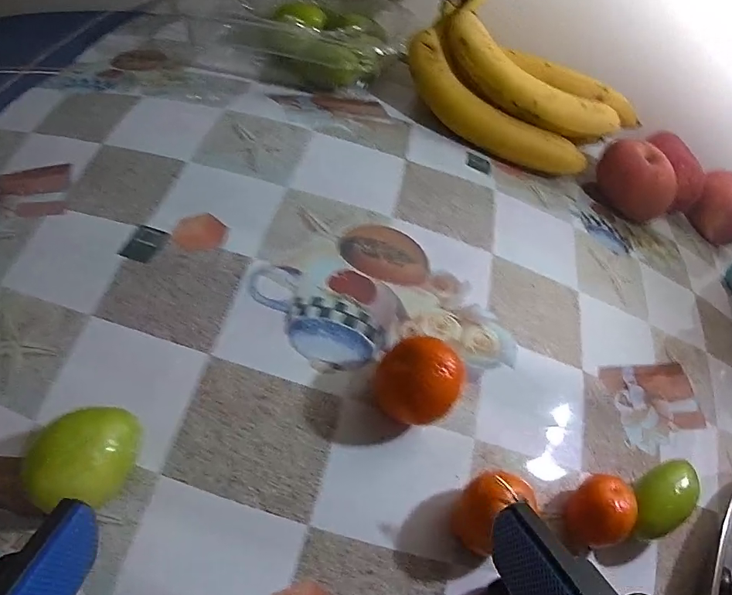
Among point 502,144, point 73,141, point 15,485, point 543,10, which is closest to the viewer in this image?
point 15,485

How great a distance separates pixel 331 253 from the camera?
0.27 metres

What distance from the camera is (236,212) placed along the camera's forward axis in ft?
0.88

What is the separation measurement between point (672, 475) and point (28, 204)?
0.41 meters

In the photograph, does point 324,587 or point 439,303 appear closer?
point 324,587

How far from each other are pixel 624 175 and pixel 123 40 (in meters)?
0.47

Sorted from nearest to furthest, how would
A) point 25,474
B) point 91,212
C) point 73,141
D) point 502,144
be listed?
1. point 25,474
2. point 91,212
3. point 73,141
4. point 502,144

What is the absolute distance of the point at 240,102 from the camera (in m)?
0.34

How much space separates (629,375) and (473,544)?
16.7cm

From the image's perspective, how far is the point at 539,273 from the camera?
0.30 meters

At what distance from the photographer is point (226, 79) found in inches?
14.03

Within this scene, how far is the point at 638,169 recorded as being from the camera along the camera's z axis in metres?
0.34

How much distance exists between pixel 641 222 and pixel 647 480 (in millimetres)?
249

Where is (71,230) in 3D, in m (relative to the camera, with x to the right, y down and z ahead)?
(-0.169, -0.045, 0.237)

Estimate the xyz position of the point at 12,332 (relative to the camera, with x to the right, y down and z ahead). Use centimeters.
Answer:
(-17.9, 1.2, 19.4)

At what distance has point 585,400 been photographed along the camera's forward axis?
0.827 ft

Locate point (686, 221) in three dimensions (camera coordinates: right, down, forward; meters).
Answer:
(0.347, -0.093, 0.423)

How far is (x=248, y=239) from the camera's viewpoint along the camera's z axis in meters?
0.26

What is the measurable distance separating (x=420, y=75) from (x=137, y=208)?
239 mm

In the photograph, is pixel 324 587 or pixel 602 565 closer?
pixel 324 587

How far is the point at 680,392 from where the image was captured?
0.28m

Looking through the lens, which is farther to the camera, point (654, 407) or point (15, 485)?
point (654, 407)

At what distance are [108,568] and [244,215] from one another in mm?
201
